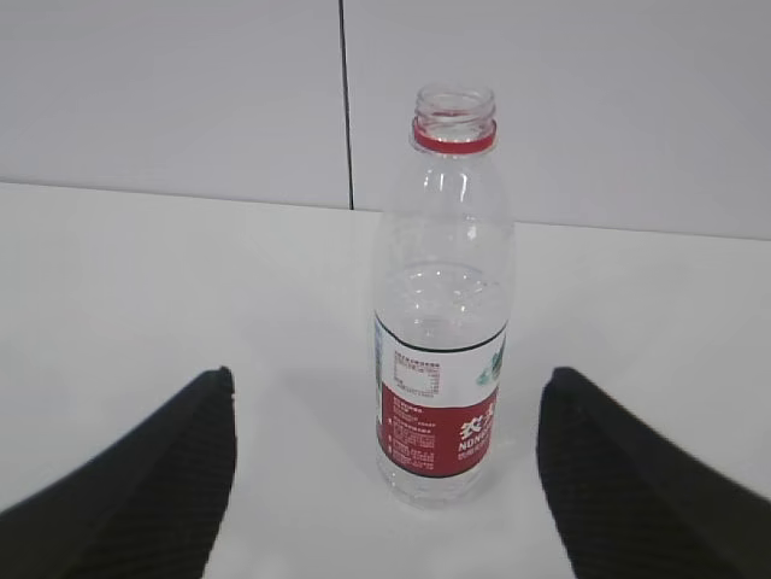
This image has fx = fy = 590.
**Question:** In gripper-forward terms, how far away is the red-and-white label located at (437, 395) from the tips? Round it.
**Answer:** About 12 cm.

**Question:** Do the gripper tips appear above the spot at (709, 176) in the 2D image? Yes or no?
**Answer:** No.

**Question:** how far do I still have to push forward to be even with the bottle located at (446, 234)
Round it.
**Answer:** Looks like 12 cm.

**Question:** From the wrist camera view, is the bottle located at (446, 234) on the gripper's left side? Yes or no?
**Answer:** No.

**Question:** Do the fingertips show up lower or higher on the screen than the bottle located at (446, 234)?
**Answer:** In the image, the fingertips appear lower than the bottle located at (446, 234).

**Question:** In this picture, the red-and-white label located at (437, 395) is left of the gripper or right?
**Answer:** It's right for the red-and-white label located at (437, 395).

